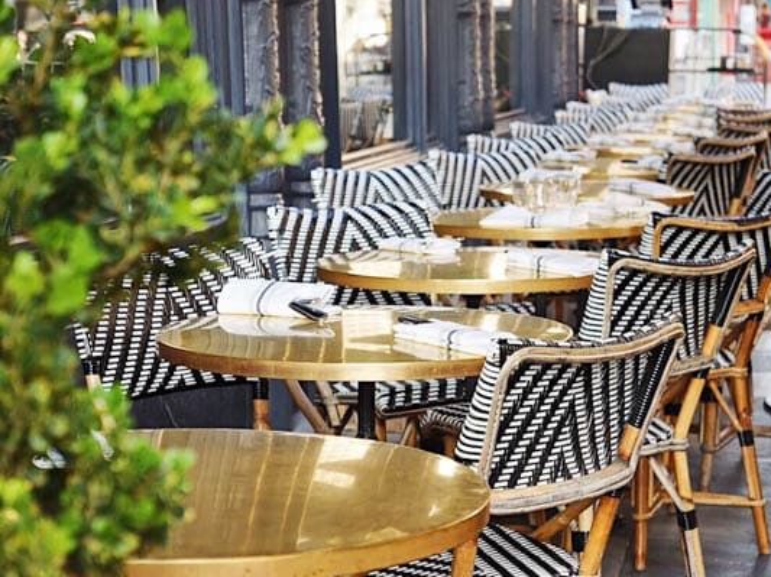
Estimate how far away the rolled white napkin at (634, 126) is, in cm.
1083.6
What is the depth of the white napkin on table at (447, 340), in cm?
326.0
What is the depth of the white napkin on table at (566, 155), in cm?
819.5
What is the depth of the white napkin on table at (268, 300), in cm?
357.4
